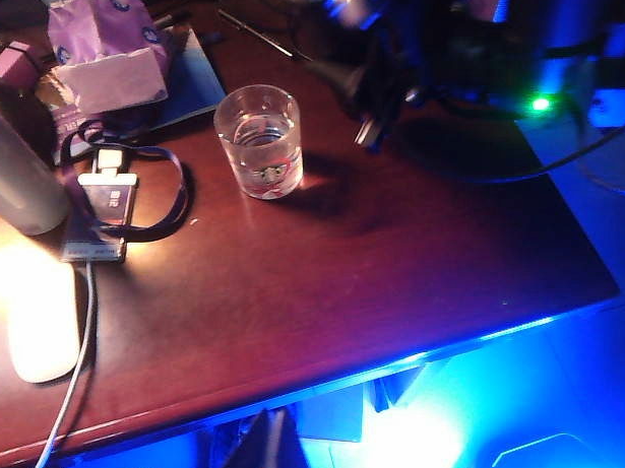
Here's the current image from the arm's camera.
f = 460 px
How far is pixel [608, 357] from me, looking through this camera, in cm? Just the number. 127.3
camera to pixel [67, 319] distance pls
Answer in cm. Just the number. 43.1
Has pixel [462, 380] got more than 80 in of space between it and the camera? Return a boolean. false
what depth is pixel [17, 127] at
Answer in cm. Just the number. 51.8
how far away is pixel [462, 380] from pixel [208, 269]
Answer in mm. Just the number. 1017
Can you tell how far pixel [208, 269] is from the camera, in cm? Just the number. 46.0
